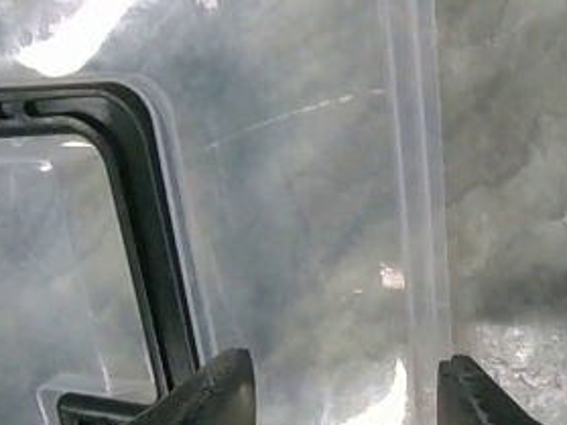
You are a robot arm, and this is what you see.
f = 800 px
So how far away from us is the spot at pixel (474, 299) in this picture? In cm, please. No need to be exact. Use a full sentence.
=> By my estimate, the spot at pixel (474, 299) is 16 centimeters from the camera.
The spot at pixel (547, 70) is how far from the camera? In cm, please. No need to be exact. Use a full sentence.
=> Relative to the camera, the spot at pixel (547, 70) sits at a depth of 14 centimeters.
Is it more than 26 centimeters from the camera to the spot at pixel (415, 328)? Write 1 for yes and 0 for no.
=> 0
